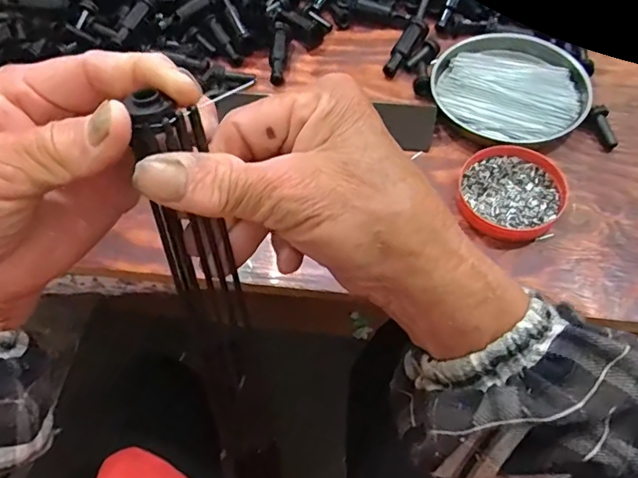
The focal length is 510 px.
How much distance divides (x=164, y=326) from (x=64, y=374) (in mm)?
235

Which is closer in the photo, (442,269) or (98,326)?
(442,269)

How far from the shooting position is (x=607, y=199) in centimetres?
40.3

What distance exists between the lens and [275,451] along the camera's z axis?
1114mm

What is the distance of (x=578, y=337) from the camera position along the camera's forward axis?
185 millimetres

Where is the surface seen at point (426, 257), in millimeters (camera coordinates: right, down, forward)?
(38, 7, 181)

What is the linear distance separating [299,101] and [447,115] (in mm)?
292

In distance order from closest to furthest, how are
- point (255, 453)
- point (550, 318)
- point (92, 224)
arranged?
1. point (550, 318)
2. point (92, 224)
3. point (255, 453)

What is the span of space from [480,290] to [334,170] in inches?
2.74

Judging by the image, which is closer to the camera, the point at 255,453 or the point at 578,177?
the point at 578,177

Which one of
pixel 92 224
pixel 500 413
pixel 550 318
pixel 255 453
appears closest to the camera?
pixel 500 413

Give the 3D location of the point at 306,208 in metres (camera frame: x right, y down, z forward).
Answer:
(-0.004, -0.011, 0.177)

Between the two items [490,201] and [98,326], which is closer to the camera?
[490,201]

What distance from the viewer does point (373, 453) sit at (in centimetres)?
50.4

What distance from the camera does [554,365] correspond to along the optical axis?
0.603ft

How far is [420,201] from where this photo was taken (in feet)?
0.594

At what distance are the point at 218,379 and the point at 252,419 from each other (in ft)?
0.413

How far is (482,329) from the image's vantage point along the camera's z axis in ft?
0.624

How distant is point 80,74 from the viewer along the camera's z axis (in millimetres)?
190

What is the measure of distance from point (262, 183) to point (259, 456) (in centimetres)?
107.2

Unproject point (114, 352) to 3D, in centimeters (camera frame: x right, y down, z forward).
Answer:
(-48.9, 27.2, 121.3)

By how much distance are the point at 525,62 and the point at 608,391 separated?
384 mm

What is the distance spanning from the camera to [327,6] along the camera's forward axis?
21.46 inches
